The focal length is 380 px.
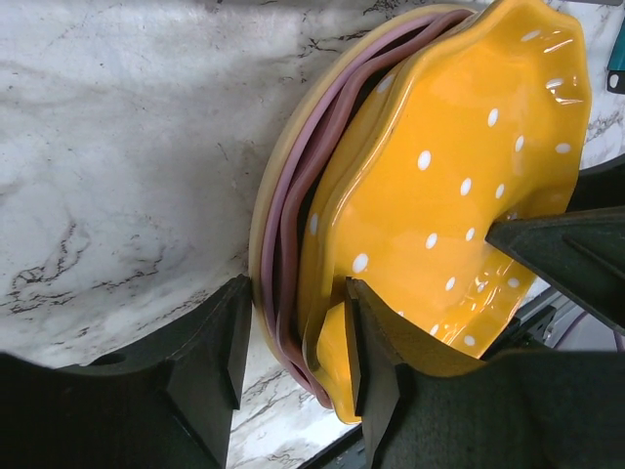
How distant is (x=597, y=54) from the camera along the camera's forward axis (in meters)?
0.324

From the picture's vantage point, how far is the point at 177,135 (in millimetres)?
137

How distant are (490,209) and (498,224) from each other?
1.1 cm

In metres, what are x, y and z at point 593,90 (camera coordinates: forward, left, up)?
(0.348, -0.255, 0.137)

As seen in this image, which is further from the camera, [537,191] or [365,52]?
[537,191]

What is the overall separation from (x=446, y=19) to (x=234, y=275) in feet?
0.444

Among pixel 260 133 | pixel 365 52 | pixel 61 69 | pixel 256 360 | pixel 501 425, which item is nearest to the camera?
pixel 501 425

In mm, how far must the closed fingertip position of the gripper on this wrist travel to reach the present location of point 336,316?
19

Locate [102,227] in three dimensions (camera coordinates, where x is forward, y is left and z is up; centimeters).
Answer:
(13.3, 7.5, 0.4)

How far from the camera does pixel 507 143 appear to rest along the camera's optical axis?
0.188 metres

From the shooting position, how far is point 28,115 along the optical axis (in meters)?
0.109

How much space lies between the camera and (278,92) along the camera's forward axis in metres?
0.155

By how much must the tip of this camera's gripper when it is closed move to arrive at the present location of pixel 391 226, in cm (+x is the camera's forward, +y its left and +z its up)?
(0.6, -3.7, 2.4)

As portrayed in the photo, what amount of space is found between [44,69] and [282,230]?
8.4 cm

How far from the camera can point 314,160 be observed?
0.128 metres

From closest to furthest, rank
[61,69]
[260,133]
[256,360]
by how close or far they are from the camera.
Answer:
1. [61,69]
2. [260,133]
3. [256,360]

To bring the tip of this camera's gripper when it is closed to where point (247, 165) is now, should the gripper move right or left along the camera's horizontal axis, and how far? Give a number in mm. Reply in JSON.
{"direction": "left", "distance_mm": 22}

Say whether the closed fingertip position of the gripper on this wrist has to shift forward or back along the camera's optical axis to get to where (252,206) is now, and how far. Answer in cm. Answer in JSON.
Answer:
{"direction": "forward", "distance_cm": 1.9}

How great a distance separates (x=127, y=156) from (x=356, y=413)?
11.3 centimetres

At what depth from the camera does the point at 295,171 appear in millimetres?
132

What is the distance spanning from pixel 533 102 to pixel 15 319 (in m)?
0.235

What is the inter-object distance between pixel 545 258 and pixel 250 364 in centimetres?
16.8

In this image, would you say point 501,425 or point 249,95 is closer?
point 501,425

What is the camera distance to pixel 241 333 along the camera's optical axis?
127 mm

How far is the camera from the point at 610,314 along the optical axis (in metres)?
0.195

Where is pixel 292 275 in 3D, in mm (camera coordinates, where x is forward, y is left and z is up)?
(138, 8, -13)

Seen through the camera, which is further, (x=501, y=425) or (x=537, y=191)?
(x=537, y=191)
